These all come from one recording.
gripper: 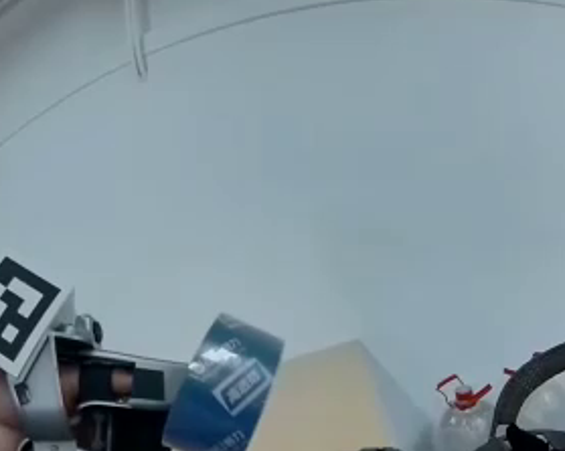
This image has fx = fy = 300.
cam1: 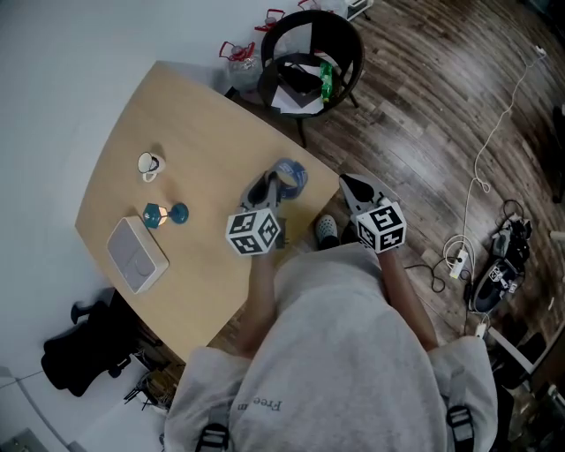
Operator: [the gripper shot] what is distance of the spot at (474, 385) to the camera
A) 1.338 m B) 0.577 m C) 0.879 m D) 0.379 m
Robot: C
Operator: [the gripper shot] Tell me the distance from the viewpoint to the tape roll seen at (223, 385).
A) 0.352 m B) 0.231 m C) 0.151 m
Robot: C
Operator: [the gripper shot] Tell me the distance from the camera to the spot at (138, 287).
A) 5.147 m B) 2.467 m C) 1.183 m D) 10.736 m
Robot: C
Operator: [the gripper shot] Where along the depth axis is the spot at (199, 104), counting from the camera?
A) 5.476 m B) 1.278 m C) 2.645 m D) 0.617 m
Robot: B
